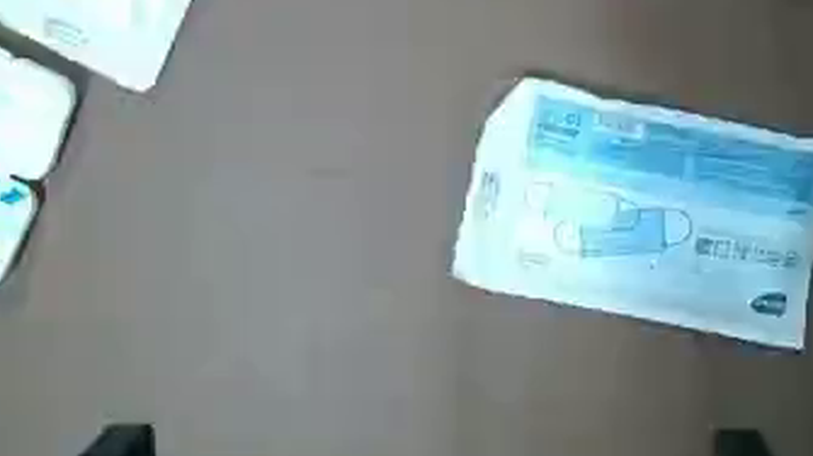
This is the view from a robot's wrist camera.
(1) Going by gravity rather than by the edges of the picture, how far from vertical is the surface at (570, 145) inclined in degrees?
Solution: 90
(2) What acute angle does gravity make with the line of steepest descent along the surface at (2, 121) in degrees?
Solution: 87
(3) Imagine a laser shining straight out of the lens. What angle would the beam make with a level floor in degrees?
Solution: 77
